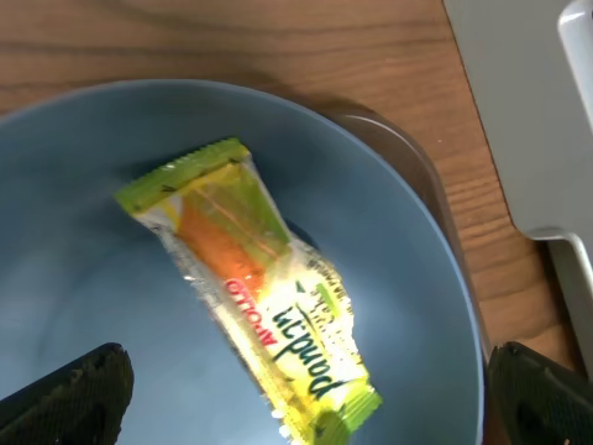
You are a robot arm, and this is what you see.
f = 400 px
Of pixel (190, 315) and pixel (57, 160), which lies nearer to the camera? pixel (57, 160)
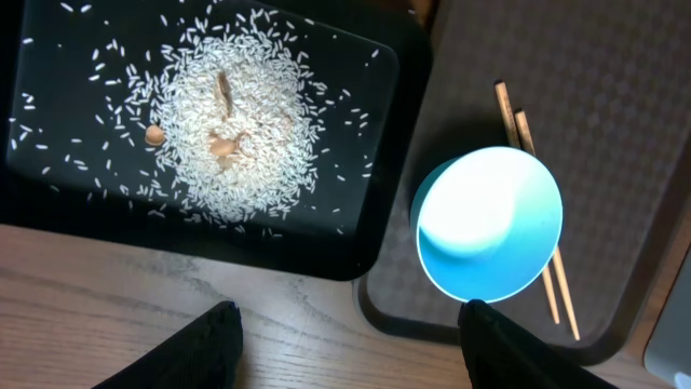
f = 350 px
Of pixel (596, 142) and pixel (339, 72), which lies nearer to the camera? pixel (339, 72)
